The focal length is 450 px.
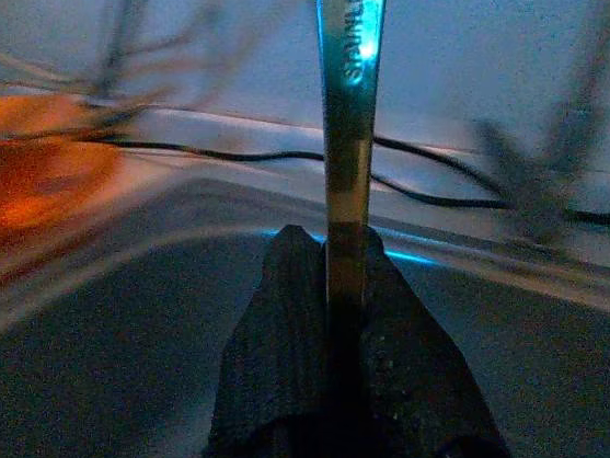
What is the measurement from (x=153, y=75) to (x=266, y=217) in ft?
0.676

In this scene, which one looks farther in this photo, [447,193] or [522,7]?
[447,193]

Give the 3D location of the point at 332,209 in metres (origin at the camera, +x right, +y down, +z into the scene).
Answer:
(0.004, -0.003, 0.065)

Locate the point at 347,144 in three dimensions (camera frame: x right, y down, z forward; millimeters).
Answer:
(6, -12, 64)

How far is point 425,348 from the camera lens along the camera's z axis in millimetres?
62

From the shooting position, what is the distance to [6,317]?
217 mm

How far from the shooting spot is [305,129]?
0.379 metres

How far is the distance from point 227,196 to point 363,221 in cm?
28.4

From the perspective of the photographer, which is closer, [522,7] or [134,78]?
[522,7]

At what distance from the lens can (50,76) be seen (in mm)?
459

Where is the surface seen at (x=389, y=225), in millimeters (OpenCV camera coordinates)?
(57, -3, 304)

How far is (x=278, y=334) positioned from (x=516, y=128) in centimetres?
28.9

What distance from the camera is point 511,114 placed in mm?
296

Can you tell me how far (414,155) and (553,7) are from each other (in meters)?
0.122

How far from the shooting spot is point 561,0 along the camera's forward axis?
0.260 meters

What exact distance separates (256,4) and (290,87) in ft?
0.226

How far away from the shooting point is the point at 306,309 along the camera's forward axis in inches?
2.64

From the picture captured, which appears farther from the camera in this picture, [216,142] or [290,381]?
[216,142]

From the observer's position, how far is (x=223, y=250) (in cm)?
30.4

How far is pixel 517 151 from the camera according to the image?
0.778 feet

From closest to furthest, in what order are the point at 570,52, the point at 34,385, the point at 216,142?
1. the point at 34,385
2. the point at 570,52
3. the point at 216,142

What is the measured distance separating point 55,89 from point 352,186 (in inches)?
19.84

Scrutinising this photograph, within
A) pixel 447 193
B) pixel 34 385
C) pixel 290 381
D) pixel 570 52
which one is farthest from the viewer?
pixel 447 193
